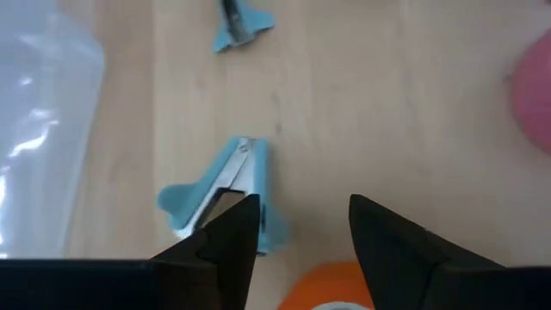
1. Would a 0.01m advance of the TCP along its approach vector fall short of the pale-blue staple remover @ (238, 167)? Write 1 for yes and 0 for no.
1
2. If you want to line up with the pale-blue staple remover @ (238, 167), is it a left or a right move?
left
